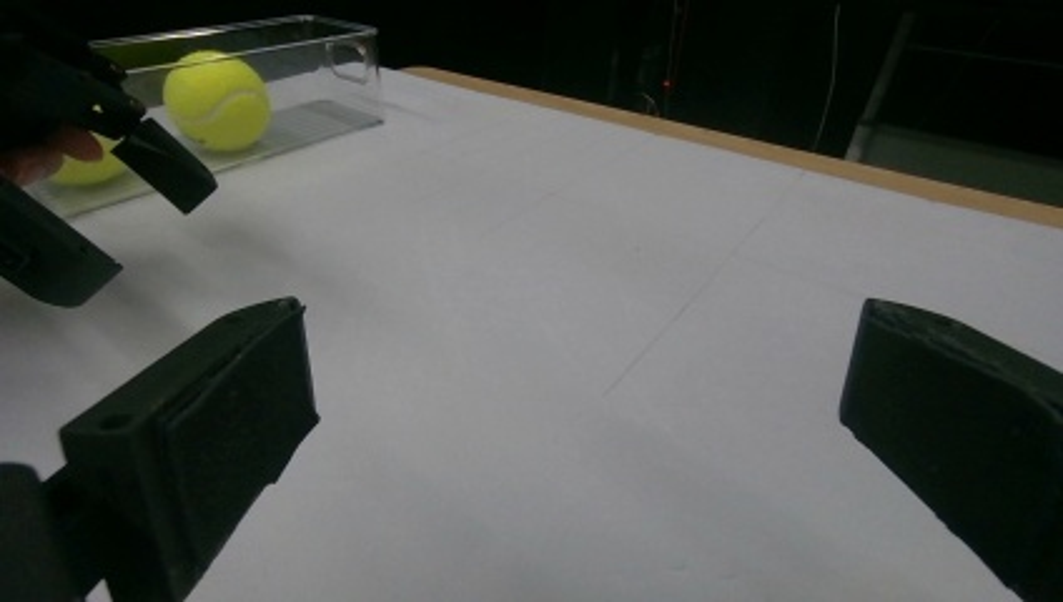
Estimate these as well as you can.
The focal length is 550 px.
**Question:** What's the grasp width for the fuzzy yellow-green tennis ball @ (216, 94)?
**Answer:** 2.5 in

